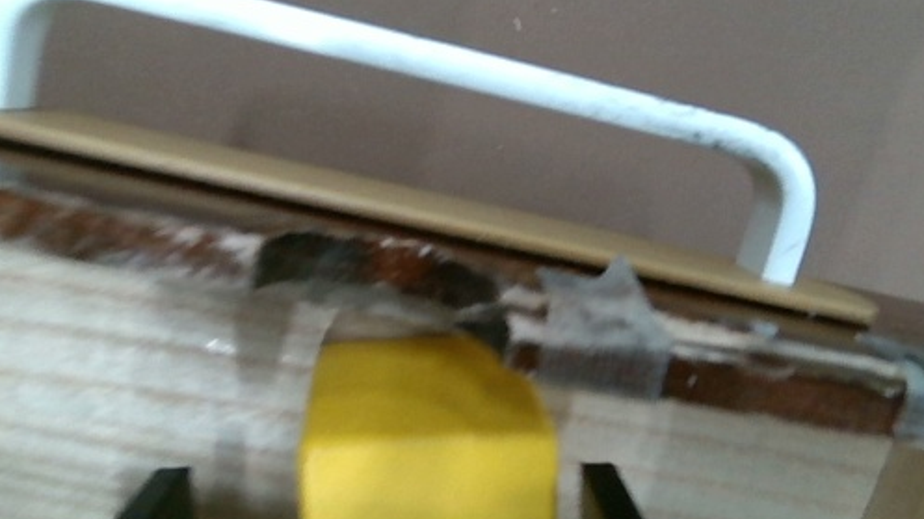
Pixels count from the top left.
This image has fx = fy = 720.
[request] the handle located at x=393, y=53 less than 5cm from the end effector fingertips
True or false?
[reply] False.
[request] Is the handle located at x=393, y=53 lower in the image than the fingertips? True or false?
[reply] False.
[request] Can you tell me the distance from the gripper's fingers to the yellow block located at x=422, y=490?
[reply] 0.036m.
